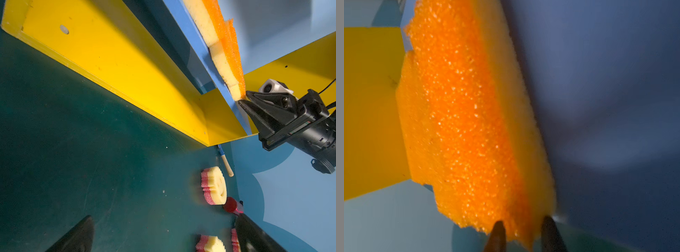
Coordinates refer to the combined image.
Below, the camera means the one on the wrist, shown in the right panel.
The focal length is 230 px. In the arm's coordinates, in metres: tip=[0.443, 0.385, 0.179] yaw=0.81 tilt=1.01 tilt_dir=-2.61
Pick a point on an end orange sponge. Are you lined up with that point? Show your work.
End orange sponge: pixel (465, 107)
Where the gripper would land, going straight down: (516, 230)
Gap right in the image ≈ -0.030 m
Gap up in the image ≈ 0.042 m
Image right, in the arm's axes = (cos(yaw), sin(yaw)) = (cos(0.81), sin(0.81)) = (0.689, 0.724)
Image up, in the arm's axes = (-sin(yaw), cos(yaw)) = (-0.724, 0.689)
Move = gap right · image right + gap up · image up = -0.030 · (0.689, 0.724) + 0.042 · (-0.724, 0.689) = (-0.051, 0.007) m
Goal = tip + move = (0.443, 0.385) + (-0.051, 0.007) = (0.392, 0.392) m
Length of the move = √((-0.051)² + 0.007²) = 0.051 m
Lined up (within 0.02 m)? 0.051 ≥ 0.02, so no
